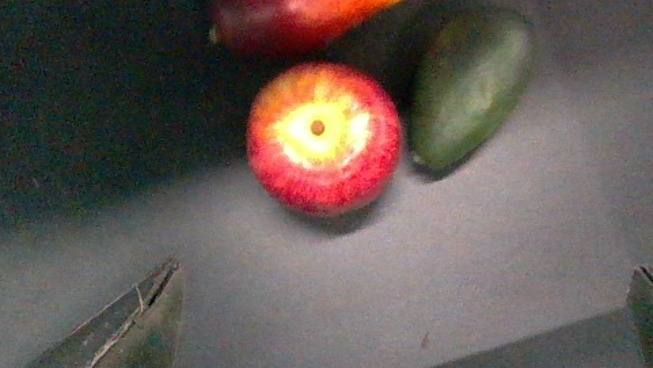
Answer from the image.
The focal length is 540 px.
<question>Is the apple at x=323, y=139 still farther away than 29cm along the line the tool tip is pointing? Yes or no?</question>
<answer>no</answer>
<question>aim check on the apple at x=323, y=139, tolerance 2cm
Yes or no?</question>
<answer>no</answer>
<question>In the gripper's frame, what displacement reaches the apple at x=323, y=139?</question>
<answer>2.4cm left / 3.7cm down / 12.7cm forward</answer>
